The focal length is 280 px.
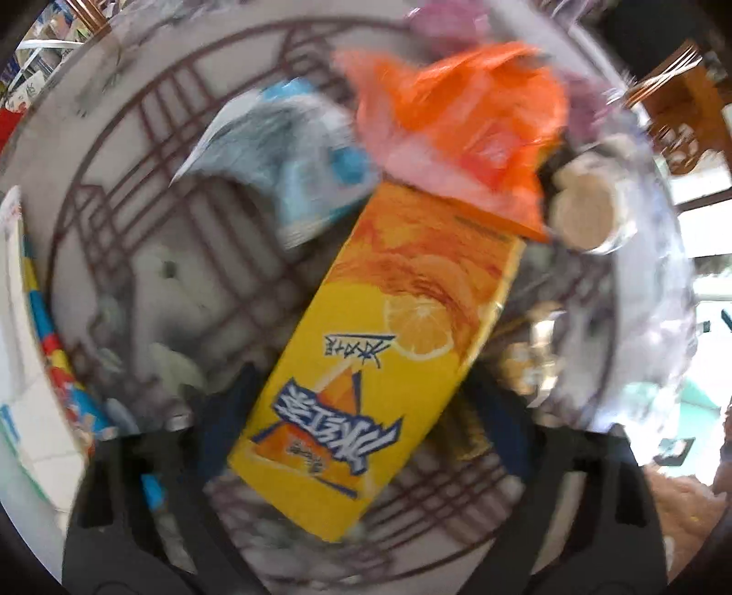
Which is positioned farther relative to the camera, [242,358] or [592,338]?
[592,338]

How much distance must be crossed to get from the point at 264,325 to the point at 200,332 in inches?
1.30

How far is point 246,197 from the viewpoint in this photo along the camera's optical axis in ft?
0.40

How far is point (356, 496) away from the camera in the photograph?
0.285ft

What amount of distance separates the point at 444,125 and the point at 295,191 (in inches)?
2.29

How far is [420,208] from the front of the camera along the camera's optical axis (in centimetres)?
9.6

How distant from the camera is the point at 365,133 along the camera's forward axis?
0.09 metres

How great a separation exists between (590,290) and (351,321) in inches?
6.53

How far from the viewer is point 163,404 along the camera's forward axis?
112 millimetres

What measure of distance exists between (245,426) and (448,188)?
118 millimetres

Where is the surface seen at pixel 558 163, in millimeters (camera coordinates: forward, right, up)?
(144, 132, 84)

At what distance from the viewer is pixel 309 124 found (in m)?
0.09

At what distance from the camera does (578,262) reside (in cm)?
14.5

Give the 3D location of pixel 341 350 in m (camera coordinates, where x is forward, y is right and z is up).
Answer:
(0.097, -0.008, -0.022)

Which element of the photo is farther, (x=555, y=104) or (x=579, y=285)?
(x=579, y=285)

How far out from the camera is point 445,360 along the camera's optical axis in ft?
0.29

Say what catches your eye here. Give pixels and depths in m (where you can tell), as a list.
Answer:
- orange wrapper (461,123): 0.083 m
- pale blue wrapper (293,151)
- round beige cup (583,212): 0.124 m
- yellow drink carton (393,353): 0.093 m
